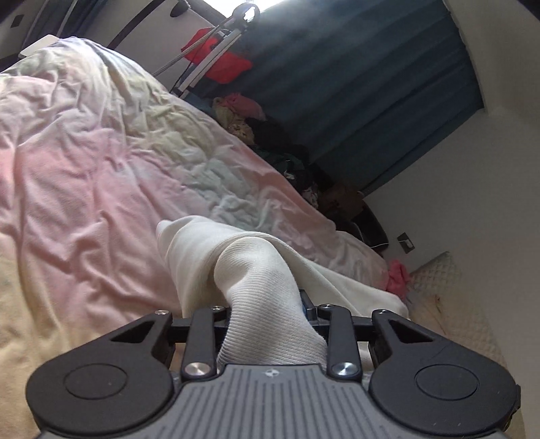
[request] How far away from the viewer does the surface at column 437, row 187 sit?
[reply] 175.6 centimetres
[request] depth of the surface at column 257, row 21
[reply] 125.8 centimetres
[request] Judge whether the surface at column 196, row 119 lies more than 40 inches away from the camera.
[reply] no
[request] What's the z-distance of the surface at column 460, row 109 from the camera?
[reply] 168.0 centimetres
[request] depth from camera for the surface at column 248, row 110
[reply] 148.3 centimetres
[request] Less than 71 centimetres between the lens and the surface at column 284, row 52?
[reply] no
